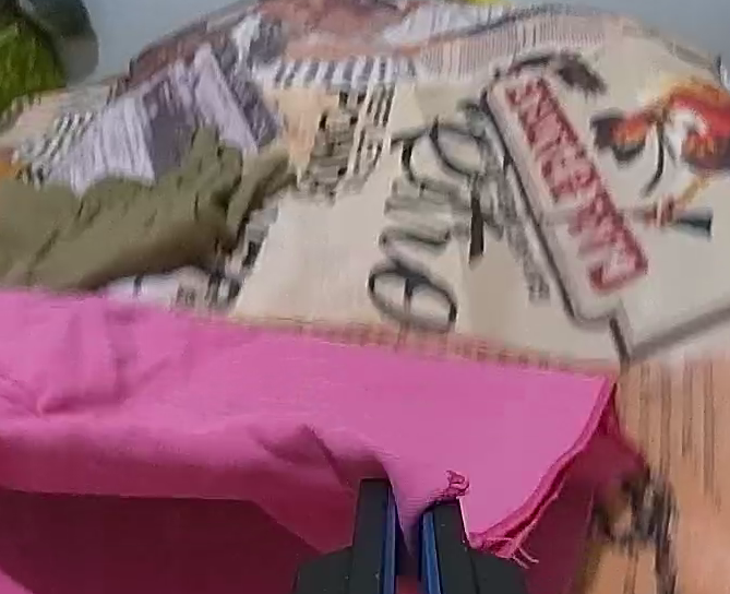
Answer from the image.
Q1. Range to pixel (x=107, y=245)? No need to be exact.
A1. 48 centimeters

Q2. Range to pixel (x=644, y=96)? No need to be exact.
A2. 47 centimeters

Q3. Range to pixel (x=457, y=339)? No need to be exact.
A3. 36 centimeters

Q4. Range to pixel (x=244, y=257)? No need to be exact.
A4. 44 centimeters

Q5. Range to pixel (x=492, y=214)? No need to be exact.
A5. 45 centimeters

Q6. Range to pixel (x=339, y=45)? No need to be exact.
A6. 69 centimeters

